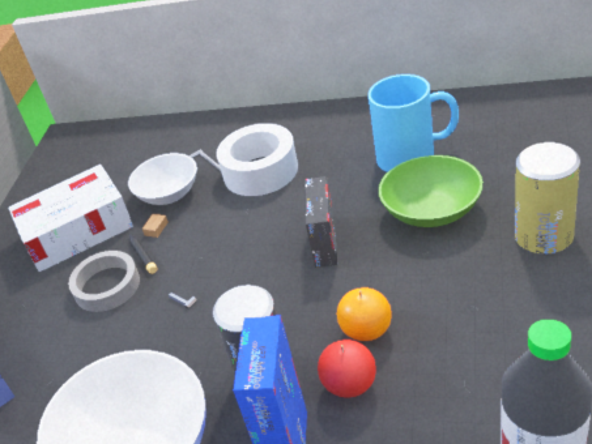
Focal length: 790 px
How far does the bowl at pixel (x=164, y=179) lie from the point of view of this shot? 124.7 centimetres.
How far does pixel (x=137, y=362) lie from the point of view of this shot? 90.4 centimetres.
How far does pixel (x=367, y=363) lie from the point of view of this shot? 85.6 centimetres.
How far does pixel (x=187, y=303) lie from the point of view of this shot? 102.7 centimetres.
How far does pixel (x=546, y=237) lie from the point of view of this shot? 97.5 centimetres.
